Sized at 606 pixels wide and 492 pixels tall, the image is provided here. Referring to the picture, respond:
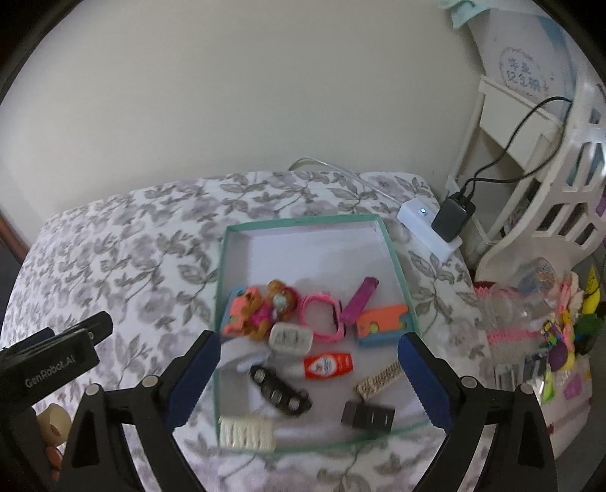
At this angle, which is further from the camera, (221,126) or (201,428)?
(221,126)

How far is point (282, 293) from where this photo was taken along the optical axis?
259 millimetres

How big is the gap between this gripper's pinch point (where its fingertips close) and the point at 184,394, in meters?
0.077

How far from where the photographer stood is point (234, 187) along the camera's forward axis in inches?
16.65

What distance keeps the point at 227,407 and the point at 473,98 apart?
68.6 centimetres

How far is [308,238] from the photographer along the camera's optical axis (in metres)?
0.346

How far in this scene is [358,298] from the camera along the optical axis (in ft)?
0.879

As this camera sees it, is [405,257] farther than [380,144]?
No

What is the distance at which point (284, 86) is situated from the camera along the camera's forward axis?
332mm

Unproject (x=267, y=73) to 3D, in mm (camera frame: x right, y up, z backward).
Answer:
(-71, 347, -308)

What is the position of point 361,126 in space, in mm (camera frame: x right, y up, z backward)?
(109, 282, -398)

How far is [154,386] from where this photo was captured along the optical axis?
63mm

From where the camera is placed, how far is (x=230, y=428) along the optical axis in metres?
0.167

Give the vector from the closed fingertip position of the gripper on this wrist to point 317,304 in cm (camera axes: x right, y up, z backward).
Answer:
(1.2, -1.1, -15.8)

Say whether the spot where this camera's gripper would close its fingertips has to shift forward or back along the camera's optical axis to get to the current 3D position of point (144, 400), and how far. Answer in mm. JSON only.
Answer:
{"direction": "back", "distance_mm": 74}

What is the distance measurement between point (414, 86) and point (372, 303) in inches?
16.38

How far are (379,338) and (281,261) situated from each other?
166 millimetres

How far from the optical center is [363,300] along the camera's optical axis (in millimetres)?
266

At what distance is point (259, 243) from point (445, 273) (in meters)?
0.290

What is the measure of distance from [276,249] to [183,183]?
0.990 feet

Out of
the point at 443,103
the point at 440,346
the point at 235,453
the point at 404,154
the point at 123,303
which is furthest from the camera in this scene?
the point at 404,154

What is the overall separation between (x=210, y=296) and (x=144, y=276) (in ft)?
0.456

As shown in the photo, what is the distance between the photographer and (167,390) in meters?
0.063

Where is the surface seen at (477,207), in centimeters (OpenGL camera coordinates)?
(49.2, 17.0, -53.0)

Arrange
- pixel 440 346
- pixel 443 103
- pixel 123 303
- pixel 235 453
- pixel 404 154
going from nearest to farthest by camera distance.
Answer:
pixel 235 453 → pixel 440 346 → pixel 123 303 → pixel 443 103 → pixel 404 154

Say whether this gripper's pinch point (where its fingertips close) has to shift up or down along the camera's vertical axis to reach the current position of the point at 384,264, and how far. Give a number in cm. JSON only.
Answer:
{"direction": "up", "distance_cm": 4.0}

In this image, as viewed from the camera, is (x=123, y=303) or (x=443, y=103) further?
(x=443, y=103)
